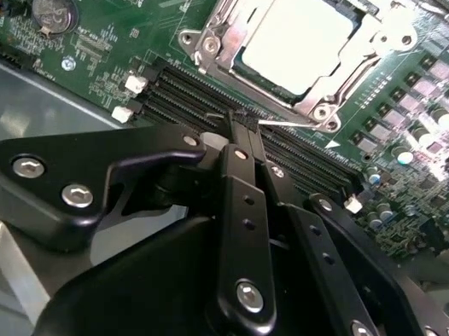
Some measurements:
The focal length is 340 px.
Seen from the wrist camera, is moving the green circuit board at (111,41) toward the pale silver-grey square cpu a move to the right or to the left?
right
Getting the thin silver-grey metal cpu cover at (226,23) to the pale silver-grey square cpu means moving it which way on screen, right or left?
right
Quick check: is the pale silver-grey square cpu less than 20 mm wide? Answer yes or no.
no
